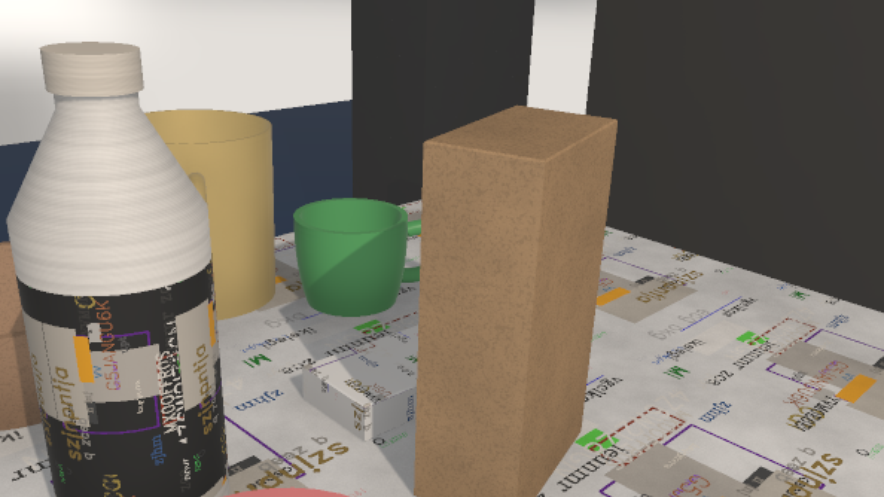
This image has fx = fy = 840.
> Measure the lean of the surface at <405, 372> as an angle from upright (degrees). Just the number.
90
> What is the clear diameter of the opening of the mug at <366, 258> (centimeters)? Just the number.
6
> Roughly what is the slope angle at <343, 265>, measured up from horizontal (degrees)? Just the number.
87
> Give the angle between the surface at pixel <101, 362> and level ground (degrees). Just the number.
90
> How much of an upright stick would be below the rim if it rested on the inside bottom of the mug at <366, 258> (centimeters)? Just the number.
5
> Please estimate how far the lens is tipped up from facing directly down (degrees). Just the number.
69
